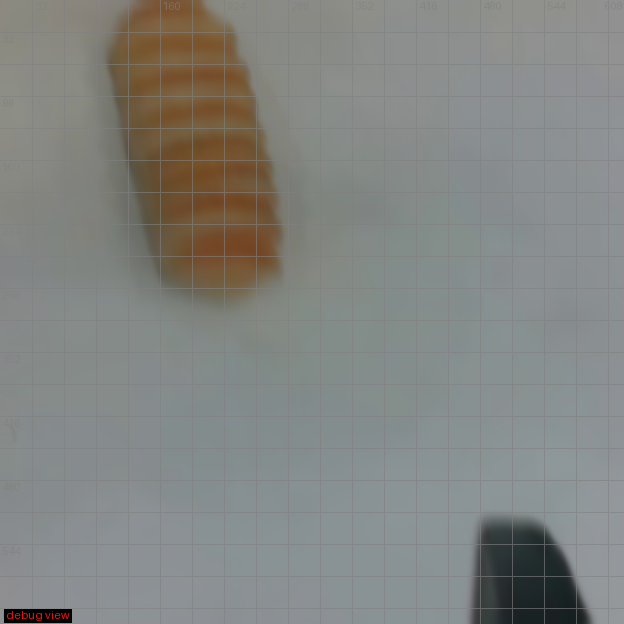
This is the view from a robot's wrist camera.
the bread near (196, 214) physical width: 6 centimetres
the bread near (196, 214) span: 15 centimetres
